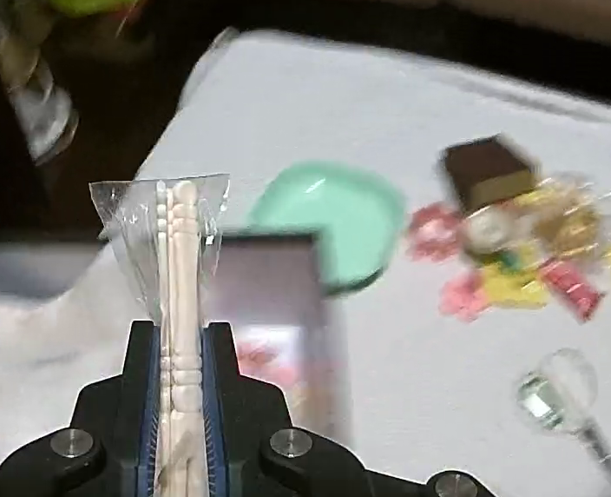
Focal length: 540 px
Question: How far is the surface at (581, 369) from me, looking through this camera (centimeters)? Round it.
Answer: 41

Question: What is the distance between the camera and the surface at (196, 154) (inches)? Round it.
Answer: 22

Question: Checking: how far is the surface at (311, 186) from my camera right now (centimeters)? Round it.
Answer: 52

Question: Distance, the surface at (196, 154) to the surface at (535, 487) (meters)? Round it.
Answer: 0.46

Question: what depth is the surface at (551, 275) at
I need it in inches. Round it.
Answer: 18

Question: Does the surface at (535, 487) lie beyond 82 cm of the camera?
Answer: No

